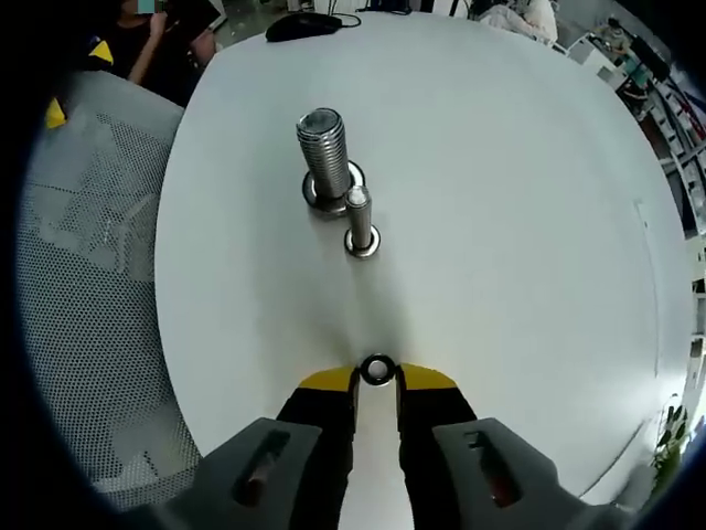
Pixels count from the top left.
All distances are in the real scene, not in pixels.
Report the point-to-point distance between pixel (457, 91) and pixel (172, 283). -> approx. 12.0 in
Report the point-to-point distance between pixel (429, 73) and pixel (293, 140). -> approx. 6.4 in
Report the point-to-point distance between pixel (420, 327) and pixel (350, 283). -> approx. 1.9 in
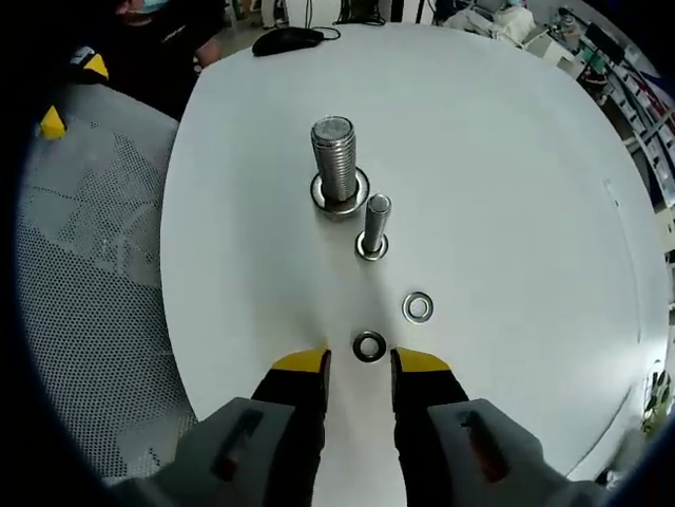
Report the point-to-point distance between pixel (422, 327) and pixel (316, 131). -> approx. 4.8 in
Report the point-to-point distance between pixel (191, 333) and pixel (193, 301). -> approx. 1.0 in
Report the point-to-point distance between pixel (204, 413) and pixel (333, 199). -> approx. 7.5 in
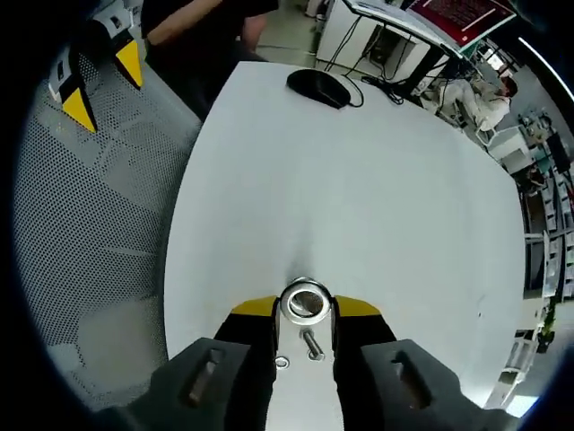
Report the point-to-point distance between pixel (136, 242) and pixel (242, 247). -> approx. 5.6 in
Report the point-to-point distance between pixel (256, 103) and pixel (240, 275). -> approx. 9.9 in
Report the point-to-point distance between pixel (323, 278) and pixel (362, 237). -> approx. 2.9 in
